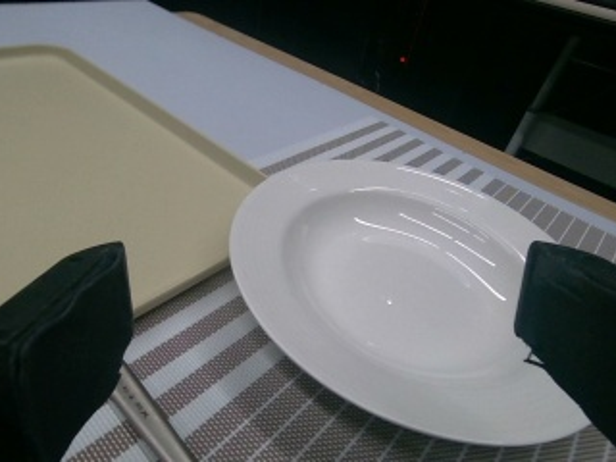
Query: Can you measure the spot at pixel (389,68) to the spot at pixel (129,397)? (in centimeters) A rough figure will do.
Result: 193
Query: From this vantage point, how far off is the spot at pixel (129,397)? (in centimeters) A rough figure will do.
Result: 17
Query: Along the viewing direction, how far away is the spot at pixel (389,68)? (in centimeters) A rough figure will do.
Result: 188
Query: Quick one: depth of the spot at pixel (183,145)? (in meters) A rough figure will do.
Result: 0.35
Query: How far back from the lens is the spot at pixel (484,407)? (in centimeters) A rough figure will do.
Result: 18
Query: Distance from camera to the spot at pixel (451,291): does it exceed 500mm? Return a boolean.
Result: False
